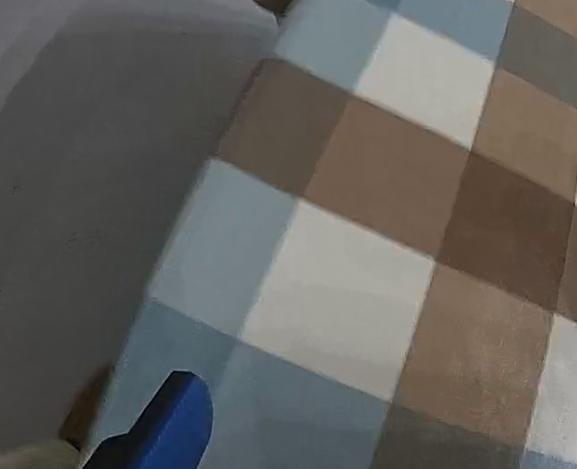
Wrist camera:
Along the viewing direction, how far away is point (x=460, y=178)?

Approximately 24.5 centimeters.

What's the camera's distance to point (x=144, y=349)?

Point (x=144, y=349) sits about 19.8 centimeters away.

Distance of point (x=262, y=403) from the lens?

It's 19.7 centimeters away.

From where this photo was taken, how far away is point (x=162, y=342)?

20.0 centimeters.

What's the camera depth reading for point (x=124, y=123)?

It's about 61.4 centimeters away.

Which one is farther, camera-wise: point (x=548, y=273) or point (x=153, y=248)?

Point (x=153, y=248) is further.

